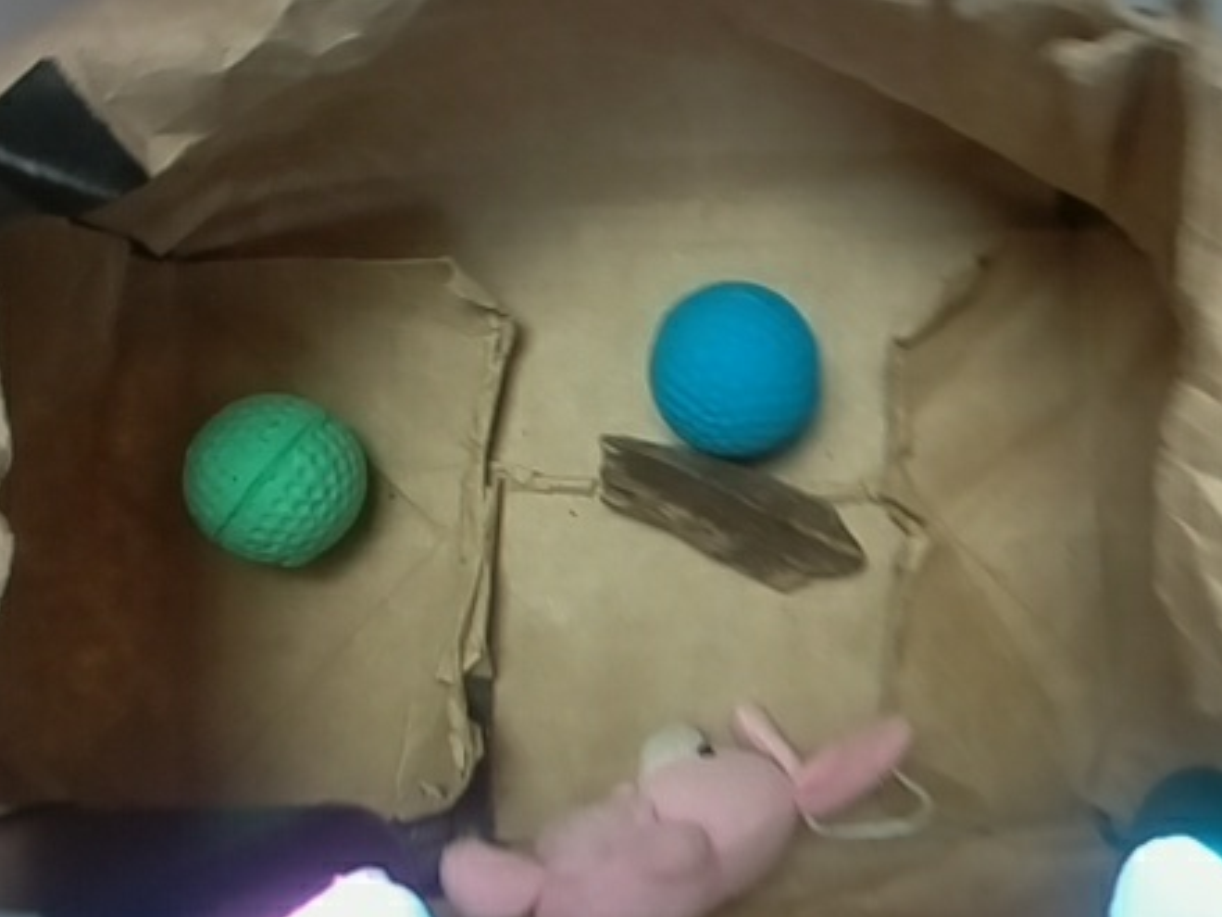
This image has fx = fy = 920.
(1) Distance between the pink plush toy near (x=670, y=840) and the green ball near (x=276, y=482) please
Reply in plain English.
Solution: Close to 11.8 centimeters.
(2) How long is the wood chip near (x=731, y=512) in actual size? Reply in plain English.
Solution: I'd put the wood chip near (x=731, y=512) at 6.9 centimeters.
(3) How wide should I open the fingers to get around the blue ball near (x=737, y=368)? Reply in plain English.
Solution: It's about 3.9 centimeters across.
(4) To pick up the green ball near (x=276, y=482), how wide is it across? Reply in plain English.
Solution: I'd estimate 4.0 centimeters.
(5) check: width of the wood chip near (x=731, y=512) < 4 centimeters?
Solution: Yes.
